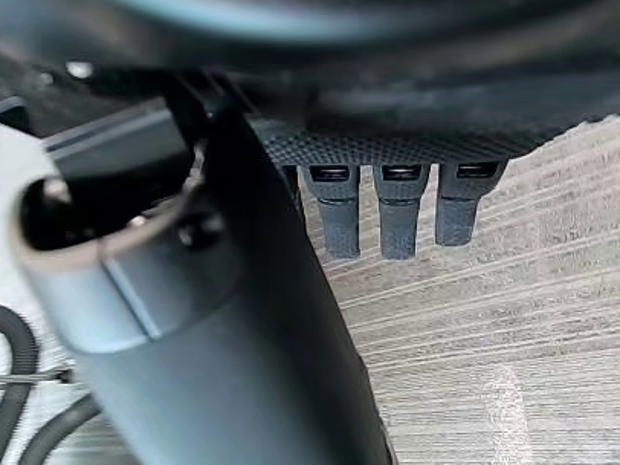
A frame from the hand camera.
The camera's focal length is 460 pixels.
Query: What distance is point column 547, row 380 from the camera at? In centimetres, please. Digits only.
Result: 55.2
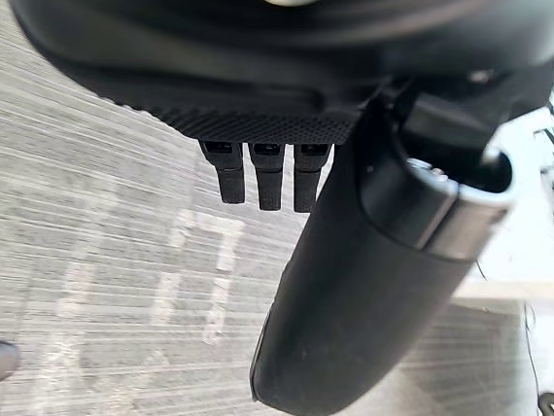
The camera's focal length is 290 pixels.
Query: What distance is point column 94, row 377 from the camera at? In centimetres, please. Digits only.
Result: 52.8
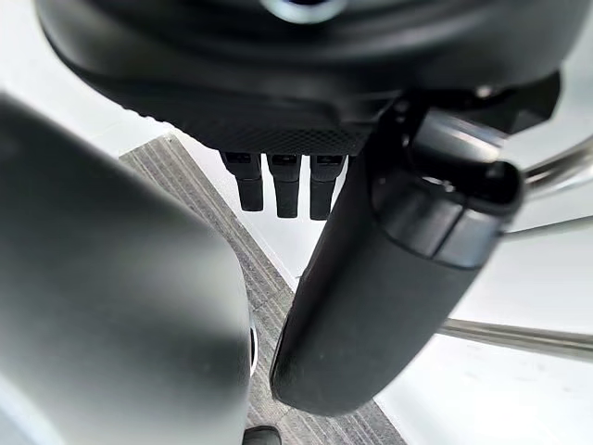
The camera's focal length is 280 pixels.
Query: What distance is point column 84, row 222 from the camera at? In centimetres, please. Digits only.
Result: 6.0
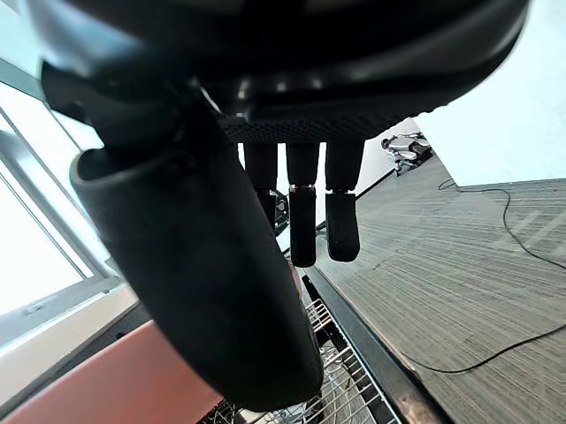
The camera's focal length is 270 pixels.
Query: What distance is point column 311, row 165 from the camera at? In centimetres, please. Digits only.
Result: 13.5
